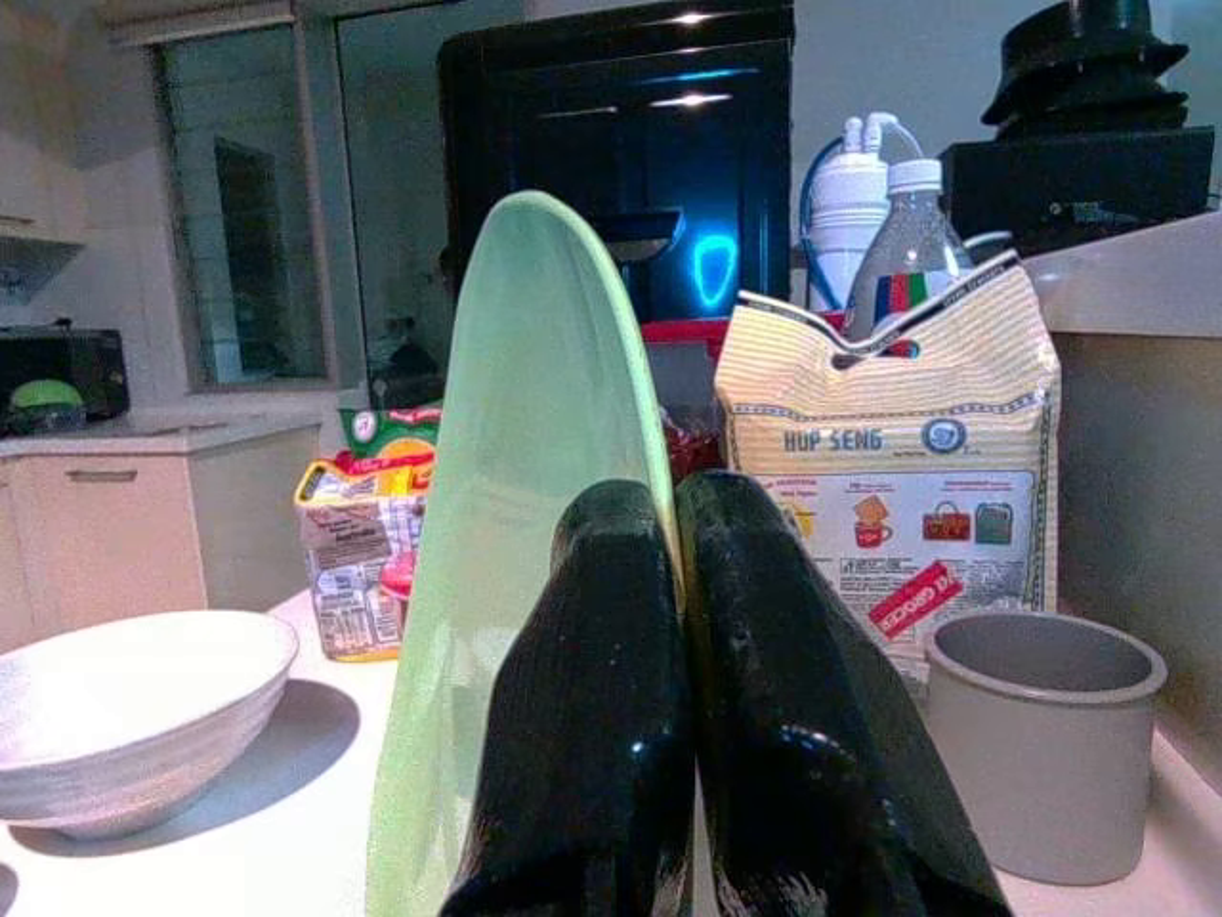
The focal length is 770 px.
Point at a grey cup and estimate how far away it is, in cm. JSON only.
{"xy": [1043, 738], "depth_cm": 28.0}
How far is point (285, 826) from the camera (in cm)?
34.4
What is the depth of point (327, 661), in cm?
53.2
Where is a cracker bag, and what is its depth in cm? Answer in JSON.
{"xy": [890, 478], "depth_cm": 35.3}
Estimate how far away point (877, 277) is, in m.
0.431
